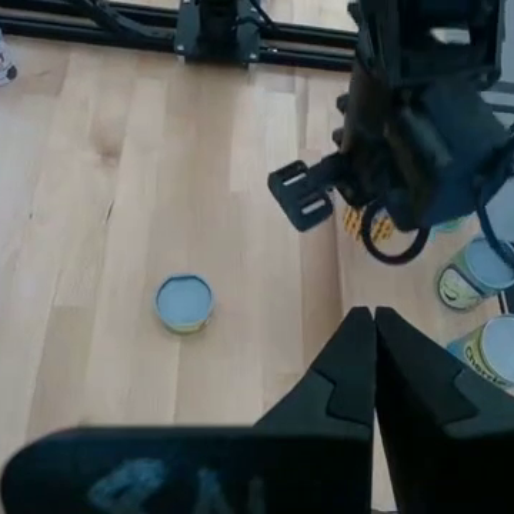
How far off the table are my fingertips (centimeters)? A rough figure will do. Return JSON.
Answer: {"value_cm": 43}
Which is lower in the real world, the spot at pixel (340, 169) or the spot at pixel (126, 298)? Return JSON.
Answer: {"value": "spot at pixel (126, 298)"}
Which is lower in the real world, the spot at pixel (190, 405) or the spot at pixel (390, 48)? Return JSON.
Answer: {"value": "spot at pixel (190, 405)"}
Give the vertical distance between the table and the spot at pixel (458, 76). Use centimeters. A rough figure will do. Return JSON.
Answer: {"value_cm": 35}
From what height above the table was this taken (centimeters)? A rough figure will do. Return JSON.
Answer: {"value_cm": 53}
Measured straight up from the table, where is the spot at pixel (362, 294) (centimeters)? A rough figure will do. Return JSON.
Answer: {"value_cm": 4}
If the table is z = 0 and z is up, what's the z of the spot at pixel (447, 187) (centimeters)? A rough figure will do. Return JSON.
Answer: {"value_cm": 32}
